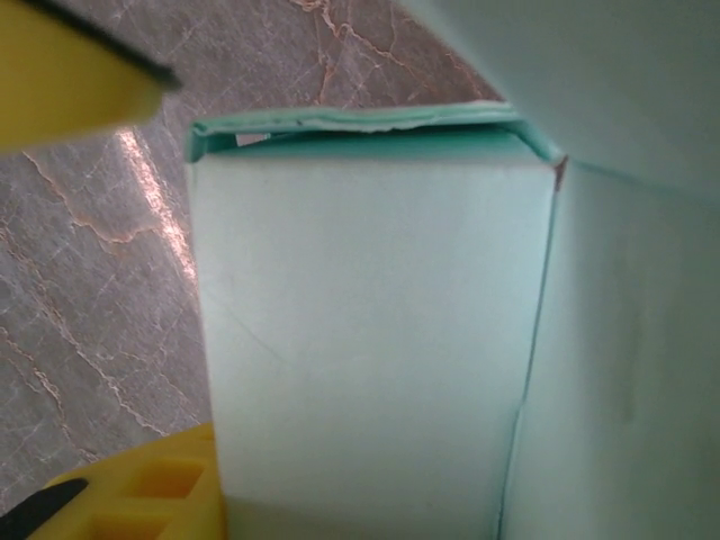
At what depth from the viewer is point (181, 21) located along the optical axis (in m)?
0.16

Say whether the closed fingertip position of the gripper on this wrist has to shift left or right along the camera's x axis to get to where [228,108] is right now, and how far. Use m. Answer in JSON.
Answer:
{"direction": "left", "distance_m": 0.051}

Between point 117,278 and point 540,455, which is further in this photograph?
point 117,278

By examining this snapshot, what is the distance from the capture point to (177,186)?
0.562 ft

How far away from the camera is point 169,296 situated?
0.18 metres

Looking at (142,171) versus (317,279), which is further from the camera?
(142,171)

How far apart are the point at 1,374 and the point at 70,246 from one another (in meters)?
0.07

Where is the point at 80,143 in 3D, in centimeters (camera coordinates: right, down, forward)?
(-11.1, -4.8, 17.1)

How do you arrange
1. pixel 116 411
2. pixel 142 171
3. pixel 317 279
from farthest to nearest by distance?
pixel 116 411 > pixel 142 171 > pixel 317 279

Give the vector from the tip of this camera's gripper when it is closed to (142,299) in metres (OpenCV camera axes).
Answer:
(-0.092, -0.021, 0.088)

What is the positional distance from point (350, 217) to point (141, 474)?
5.3 cm

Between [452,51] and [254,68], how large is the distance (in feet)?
0.24

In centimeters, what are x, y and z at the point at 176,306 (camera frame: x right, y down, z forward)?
(-7.8, 1.7, 18.1)

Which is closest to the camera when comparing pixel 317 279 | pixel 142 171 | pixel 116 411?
pixel 317 279

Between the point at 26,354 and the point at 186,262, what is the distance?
86 mm

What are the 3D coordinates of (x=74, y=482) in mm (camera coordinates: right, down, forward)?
(-42, 31, 63)

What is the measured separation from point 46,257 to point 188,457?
0.15 metres

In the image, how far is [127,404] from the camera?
191 mm

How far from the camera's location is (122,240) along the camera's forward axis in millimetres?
177

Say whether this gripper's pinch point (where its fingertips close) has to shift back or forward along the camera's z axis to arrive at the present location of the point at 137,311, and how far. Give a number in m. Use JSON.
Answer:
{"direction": "forward", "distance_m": 0.089}

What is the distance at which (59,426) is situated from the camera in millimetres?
195

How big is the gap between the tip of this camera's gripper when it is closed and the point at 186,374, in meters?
0.12

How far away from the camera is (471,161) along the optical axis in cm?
4.7

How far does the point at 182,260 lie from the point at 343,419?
14.2cm

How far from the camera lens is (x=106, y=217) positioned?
17.6 centimetres

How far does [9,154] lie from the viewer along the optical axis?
0.17 meters
